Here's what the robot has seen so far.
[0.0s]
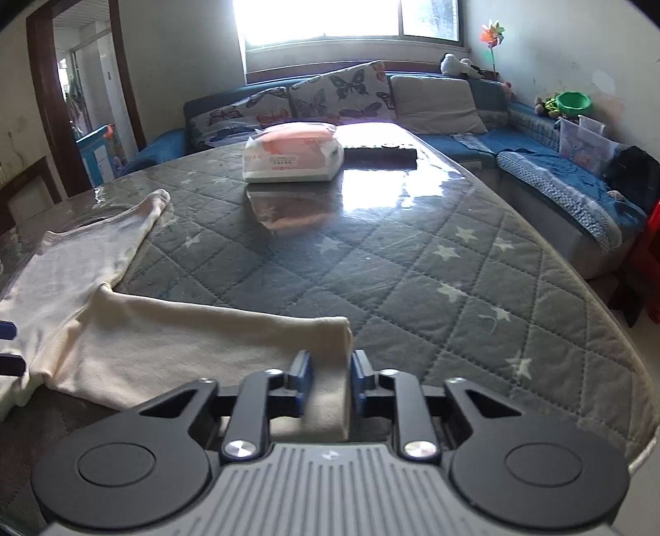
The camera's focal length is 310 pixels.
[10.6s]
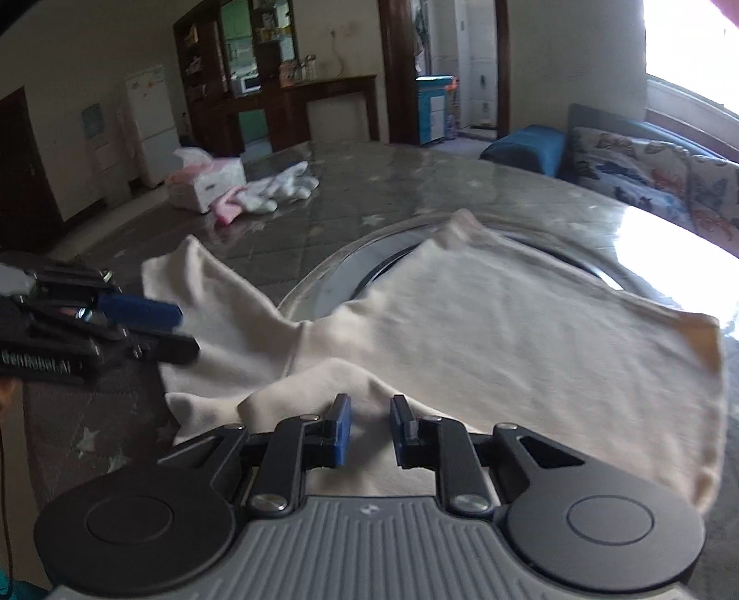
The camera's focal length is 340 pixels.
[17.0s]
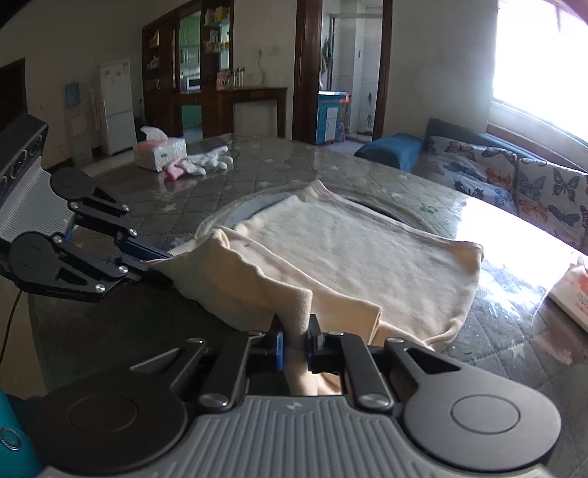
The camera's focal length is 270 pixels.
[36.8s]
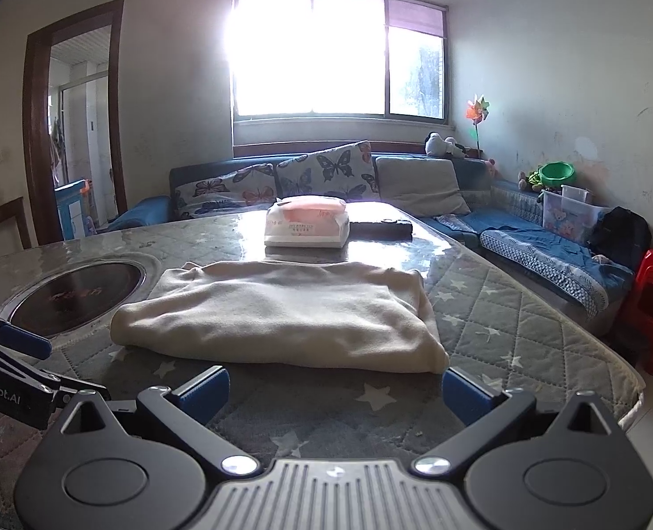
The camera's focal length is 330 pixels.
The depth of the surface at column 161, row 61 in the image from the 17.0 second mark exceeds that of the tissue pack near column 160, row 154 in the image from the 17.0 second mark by 2531 millimeters.
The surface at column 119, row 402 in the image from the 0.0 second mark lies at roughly 151 millimeters from the camera.
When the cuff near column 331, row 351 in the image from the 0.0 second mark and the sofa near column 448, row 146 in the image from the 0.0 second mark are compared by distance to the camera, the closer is the cuff.
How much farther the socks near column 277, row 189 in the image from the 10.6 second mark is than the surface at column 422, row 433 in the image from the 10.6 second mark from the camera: 325 millimeters.
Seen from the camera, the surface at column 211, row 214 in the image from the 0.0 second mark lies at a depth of 339 millimeters.
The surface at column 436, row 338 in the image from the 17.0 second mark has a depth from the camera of 190 millimeters.
